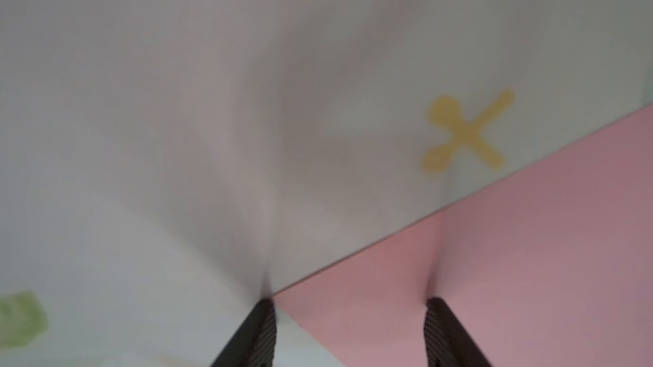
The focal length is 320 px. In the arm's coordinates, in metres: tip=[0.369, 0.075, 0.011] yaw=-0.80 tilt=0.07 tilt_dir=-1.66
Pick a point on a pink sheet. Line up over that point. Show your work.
Pink sheet: at (624, 272)
Going straight down, the gripper lands at: (355, 308)
Error right in the image ~ 0.082 m
Error up in the image ~ 0.011 m
Image right, in the arm's axes = (cos(yaw), sin(yaw)) = (cos(-0.80), sin(-0.80)) = (0.697, -0.717)
Image up, in the arm's axes = (-sin(yaw), cos(yaw)) = (0.717, 0.697)
Move = error right * image right + error up * image up = 0.082 * (0.697, -0.717) + 0.011 * (0.717, 0.697) = (0.065, -0.051) m
Goal = tip + move = (0.369, 0.075) + (0.065, -0.051) = (0.434, 0.024) m
Length of the move = sqrt(0.065**2 + (-0.051)**2) = 0.083 m
Already lined up (within 0.02 m)? 0.083 >= 0.02, so no
